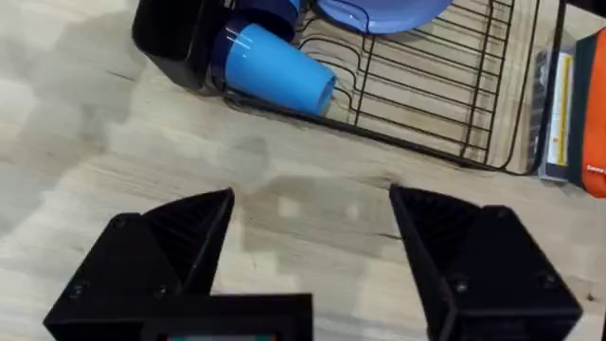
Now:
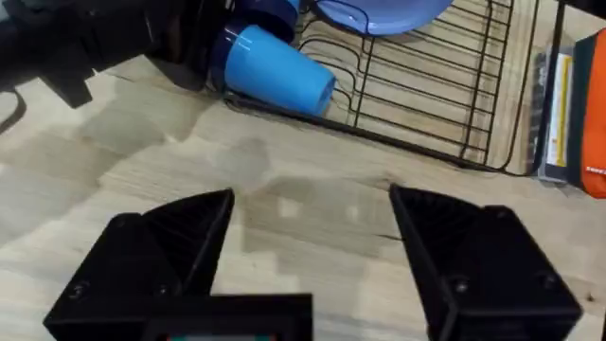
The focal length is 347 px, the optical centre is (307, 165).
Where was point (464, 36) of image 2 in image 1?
[465, 35]
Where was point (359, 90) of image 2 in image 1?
[359, 89]
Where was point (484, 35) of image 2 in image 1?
[485, 34]
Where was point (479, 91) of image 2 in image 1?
[480, 90]
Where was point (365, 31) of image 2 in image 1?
[365, 30]
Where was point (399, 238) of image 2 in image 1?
[399, 237]
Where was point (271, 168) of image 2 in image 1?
[271, 167]
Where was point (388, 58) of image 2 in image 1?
[389, 57]
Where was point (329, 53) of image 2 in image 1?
[329, 52]
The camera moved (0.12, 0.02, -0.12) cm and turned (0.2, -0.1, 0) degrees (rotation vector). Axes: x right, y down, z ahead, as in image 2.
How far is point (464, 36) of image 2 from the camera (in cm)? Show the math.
Same point in image 1: (465, 35)
Lens distortion: small
Without the rotation = (465, 35) rotated by (-0.2, 0.1, 0) degrees = (466, 36)
Disparity in x = 466 - 464 = 2 px, too small to triangulate
Estimated depth: about 50.0 cm
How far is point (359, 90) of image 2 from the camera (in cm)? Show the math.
Same point in image 1: (359, 89)
Lens distortion: small
Without the rotation = (359, 89) rotated by (-0.2, 0.1, 0) degrees = (360, 90)
Disparity in x = 360 - 359 = 1 px, too small to triangulate
Estimated depth: about 46.9 cm
